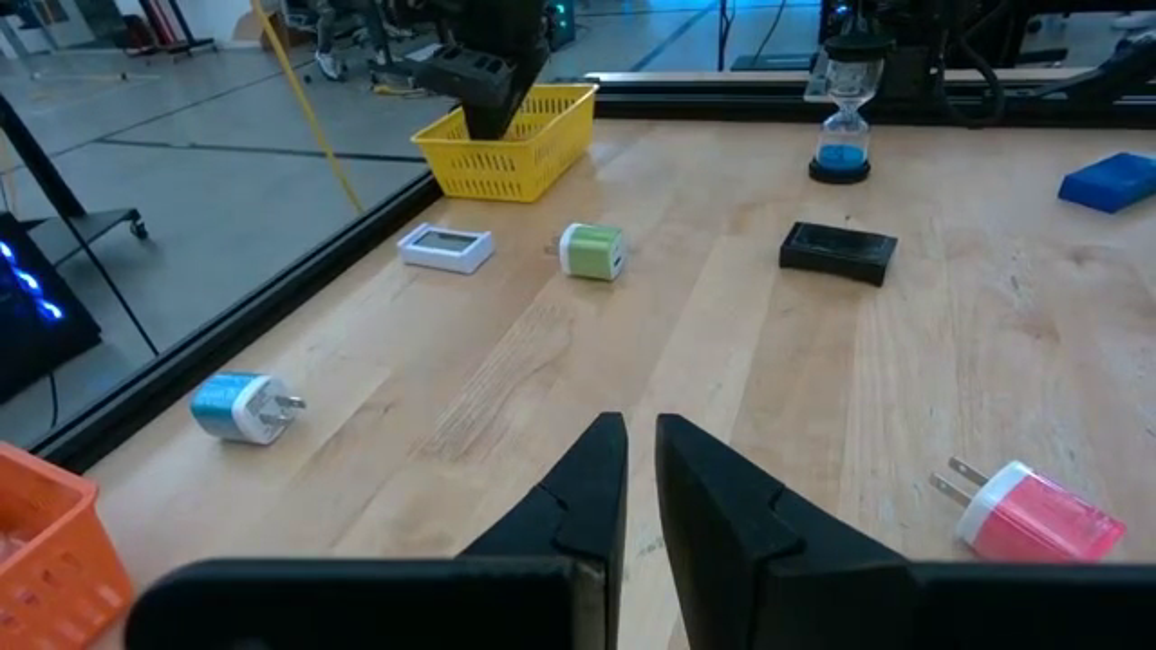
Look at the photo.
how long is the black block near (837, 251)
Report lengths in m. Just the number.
0.060
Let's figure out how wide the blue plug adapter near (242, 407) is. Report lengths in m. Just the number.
0.034
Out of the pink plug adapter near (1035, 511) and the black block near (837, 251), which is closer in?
pink plug adapter
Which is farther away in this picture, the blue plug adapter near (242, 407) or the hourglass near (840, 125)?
hourglass
